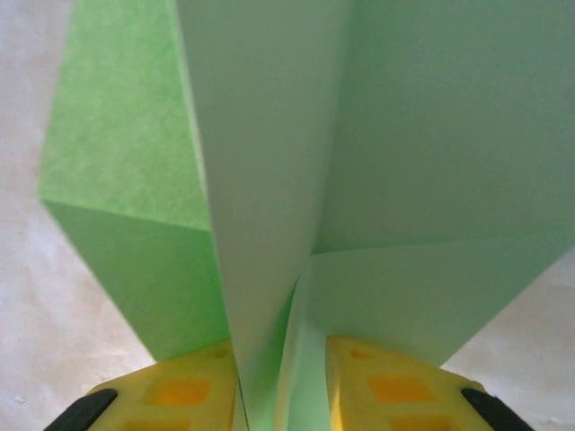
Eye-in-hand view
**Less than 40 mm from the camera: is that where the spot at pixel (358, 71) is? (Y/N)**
N.

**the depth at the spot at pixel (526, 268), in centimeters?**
8 cm.

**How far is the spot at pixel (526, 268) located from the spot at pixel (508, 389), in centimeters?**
3 cm.

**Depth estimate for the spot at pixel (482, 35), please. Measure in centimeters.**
7 cm.

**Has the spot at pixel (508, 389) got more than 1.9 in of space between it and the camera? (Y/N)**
Y.

